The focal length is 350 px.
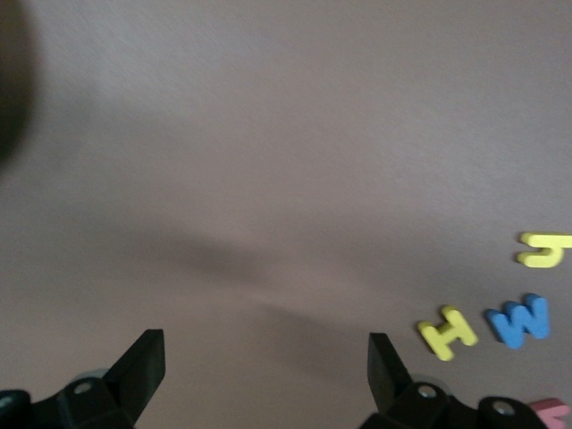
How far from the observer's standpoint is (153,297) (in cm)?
24.1

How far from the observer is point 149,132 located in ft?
0.719

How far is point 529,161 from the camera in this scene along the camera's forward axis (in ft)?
0.748

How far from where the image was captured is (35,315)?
9.53 inches

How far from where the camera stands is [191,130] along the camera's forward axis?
22.0 cm

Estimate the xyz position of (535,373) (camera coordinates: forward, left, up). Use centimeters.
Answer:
(26.0, -18.7, -11.7)

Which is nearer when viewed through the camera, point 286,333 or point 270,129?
point 270,129

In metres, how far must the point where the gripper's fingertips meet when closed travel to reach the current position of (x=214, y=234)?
0.095

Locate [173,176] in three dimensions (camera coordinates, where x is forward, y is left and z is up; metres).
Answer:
(0.225, 0.075, 0.027)

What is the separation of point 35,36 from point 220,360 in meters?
0.241

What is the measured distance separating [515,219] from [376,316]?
11.7 centimetres

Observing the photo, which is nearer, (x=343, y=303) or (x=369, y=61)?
(x=369, y=61)

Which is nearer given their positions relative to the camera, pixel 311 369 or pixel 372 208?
pixel 372 208

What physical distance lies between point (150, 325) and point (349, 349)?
0.473ft

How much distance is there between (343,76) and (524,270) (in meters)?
0.185

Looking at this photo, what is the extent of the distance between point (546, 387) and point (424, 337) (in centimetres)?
10.9

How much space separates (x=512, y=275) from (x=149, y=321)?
0.260m

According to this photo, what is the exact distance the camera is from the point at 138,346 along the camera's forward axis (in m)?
0.131

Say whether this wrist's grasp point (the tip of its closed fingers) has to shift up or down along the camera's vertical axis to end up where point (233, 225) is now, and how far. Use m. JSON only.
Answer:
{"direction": "up", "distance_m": 0.057}

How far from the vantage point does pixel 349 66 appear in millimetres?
214

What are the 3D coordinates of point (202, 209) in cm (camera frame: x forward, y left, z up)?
(23.0, 5.7, 0.6)

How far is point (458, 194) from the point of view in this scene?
0.760 ft

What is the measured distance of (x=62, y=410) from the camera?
0.096m

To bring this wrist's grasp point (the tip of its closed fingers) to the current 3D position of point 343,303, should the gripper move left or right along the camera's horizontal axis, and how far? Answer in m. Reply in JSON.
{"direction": "right", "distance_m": 0.049}

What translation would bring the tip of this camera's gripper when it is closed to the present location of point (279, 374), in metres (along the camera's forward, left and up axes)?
(0.091, -0.003, -0.053)
